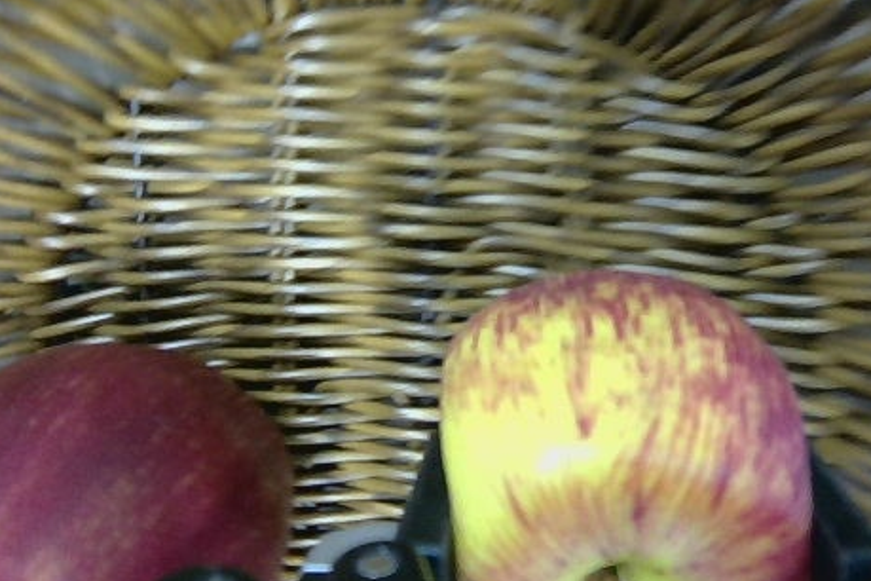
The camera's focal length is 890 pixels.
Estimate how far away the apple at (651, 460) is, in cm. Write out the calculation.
Real size ≈ 5.1 cm
Edges: (444, 460), (807, 460)
Size in the image = 807 - 444 = 363 px
Distance from the camera = focal length * real size / size in the image = 890 * 5.1 / 363 = 12.5 cm
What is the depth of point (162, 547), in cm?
16.2
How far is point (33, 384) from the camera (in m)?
0.172
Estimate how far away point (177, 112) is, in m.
0.205
